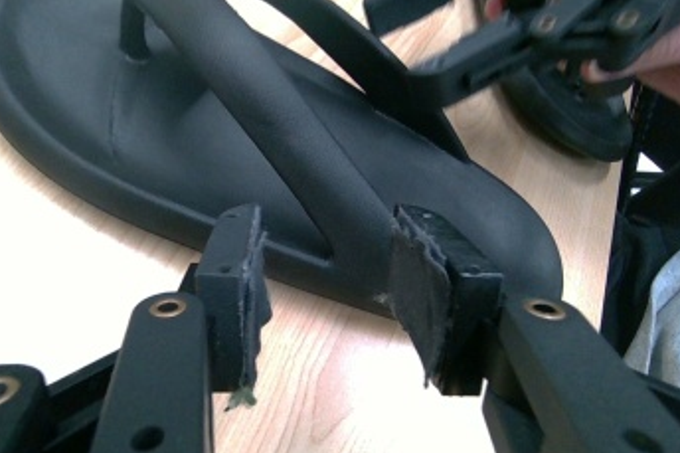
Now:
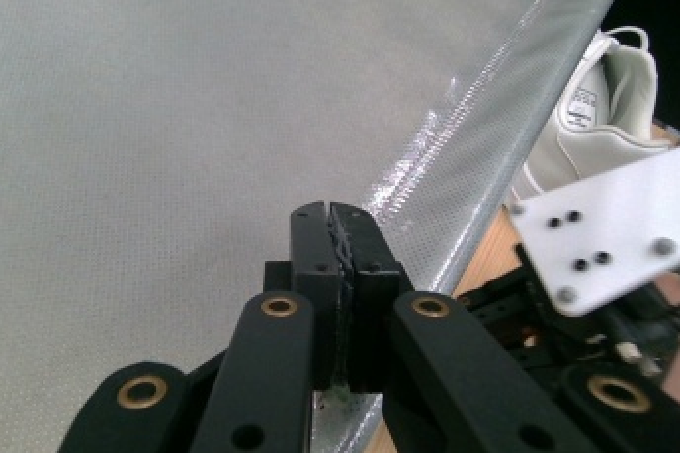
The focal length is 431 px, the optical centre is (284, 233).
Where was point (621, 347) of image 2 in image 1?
out of view
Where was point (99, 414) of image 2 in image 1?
on the gripper
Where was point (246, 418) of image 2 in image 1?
on the gripper
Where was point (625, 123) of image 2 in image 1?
out of view
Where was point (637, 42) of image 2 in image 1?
out of view
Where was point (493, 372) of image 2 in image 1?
on the gripper
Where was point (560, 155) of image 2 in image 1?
out of view
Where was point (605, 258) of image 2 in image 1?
out of view
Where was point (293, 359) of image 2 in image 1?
on the gripper
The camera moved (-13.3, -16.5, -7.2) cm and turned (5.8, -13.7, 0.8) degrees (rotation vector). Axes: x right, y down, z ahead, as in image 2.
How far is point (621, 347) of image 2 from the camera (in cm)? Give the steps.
In image 1: out of view, so can't triangulate
Depth by eye ≈ 16.3 cm
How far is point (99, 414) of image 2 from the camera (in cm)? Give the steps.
In image 1: it moves with the camera, so can't triangulate
Depth by eye ≈ 5.3 cm
